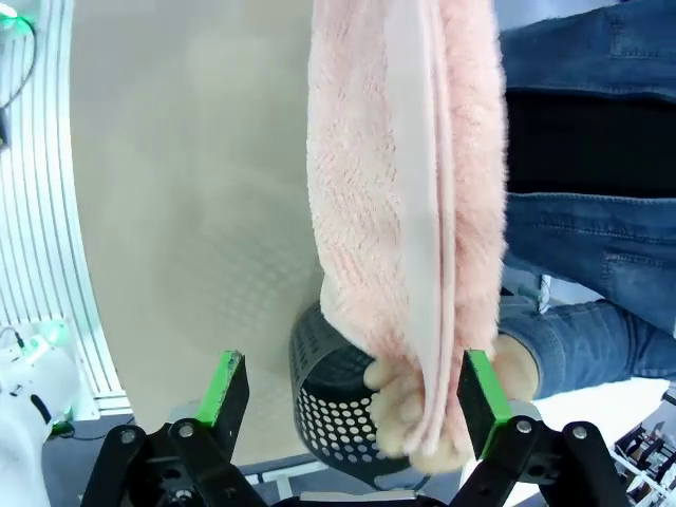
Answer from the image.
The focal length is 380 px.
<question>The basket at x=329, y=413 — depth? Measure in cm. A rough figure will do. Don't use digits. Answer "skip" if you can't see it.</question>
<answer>Fifty-nine centimetres.</answer>
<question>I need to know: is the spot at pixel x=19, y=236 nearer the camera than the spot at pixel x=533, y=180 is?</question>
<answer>No.</answer>
